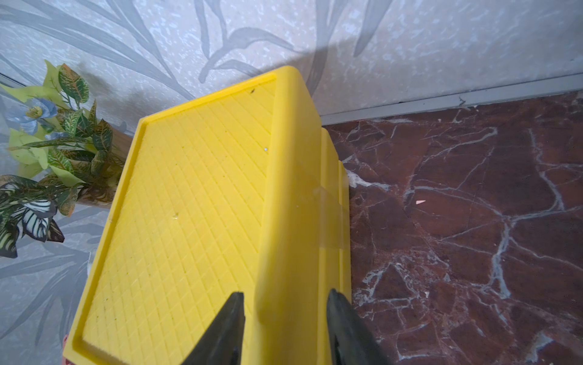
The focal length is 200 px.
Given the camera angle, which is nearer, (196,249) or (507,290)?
(196,249)

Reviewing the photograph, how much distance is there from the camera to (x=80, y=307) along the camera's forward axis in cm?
16.9

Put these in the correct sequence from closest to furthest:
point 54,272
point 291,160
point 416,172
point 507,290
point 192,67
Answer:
point 291,160
point 507,290
point 416,172
point 192,67
point 54,272

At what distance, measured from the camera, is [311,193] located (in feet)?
0.52

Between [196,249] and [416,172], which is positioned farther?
[416,172]

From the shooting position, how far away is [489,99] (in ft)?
0.93

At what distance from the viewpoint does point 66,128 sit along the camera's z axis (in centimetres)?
33.2

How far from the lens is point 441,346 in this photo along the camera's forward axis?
9.05 inches

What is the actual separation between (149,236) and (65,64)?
17.81 inches

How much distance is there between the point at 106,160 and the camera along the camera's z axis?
1.256 feet

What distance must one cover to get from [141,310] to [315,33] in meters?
0.33

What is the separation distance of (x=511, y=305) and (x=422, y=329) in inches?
3.55

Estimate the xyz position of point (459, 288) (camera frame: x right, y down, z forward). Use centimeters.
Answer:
(20.3, 11.3, 23.7)

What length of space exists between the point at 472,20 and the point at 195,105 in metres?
0.32

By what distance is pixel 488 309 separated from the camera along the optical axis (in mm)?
222

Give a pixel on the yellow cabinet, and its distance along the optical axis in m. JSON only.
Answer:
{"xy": [189, 221], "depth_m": 0.153}

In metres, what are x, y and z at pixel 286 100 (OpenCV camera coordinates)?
(0.001, -0.056, 0.147)

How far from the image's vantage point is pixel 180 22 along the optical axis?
0.956ft
